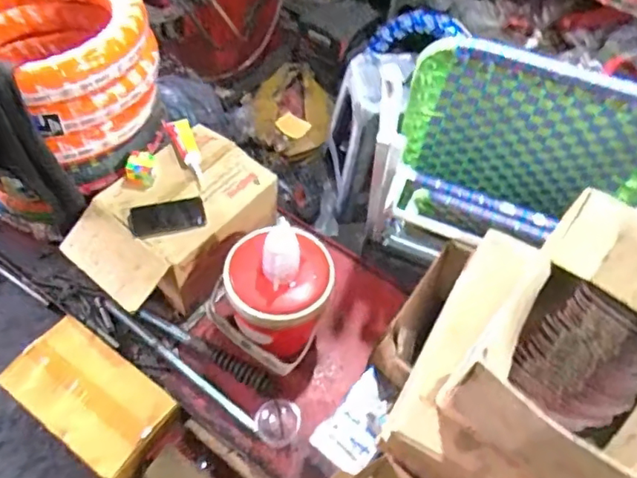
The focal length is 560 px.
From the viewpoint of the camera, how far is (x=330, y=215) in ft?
5.948

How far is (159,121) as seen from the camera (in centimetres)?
143.0

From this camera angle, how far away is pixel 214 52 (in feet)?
6.733

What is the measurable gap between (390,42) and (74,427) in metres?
1.554

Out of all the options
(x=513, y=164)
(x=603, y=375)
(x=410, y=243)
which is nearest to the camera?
(x=603, y=375)

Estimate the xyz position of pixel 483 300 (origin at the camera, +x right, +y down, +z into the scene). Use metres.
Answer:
(0.296, 0.110, 0.997)

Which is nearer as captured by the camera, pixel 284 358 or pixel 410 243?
pixel 284 358

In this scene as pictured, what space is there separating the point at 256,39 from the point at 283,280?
4.008 feet

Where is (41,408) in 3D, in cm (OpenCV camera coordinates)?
(-62.1, 38.0, 124.7)

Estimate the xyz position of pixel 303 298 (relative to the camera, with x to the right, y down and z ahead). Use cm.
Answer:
(-3.5, 13.5, 127.1)

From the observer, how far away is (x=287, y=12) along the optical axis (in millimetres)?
2270

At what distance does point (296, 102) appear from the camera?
214.0 centimetres

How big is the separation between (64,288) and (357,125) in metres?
0.905

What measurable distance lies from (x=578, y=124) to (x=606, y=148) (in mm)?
79

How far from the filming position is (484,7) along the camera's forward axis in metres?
1.821

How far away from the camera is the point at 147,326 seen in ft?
4.517

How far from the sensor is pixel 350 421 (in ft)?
3.775

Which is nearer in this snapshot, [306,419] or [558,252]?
[558,252]

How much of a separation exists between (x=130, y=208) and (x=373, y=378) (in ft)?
2.204

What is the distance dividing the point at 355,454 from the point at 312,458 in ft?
0.605

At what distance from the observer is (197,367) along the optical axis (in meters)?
1.340

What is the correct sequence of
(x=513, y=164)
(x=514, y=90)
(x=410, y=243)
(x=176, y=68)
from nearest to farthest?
(x=514, y=90) < (x=513, y=164) < (x=410, y=243) < (x=176, y=68)

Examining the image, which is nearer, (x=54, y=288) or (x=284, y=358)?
(x=284, y=358)
